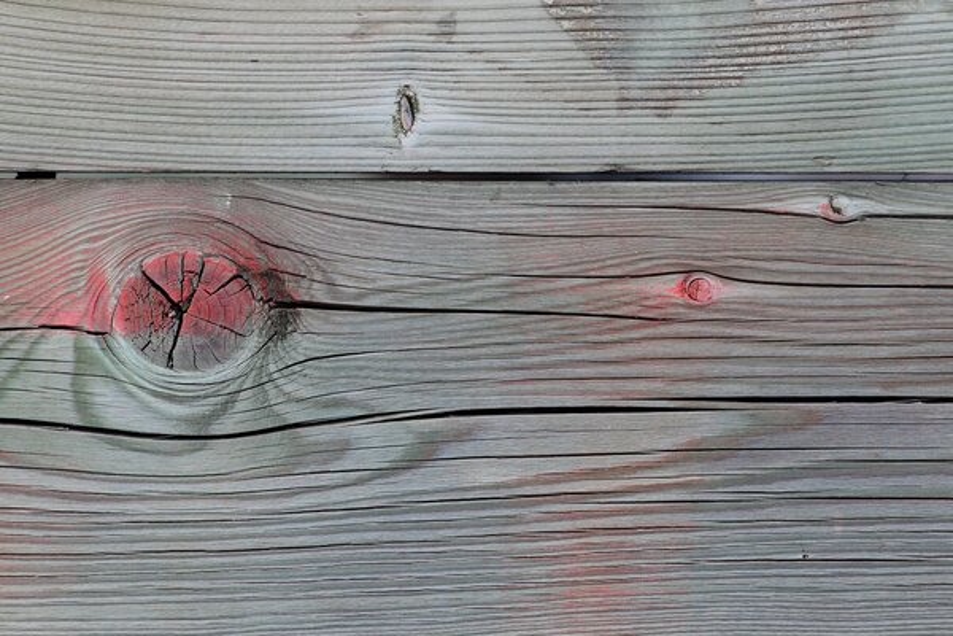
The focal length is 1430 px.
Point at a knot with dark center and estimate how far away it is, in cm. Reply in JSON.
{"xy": [188, 310], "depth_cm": 38.2}
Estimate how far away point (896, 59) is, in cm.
39.5
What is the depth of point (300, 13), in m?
0.393
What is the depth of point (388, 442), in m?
0.390
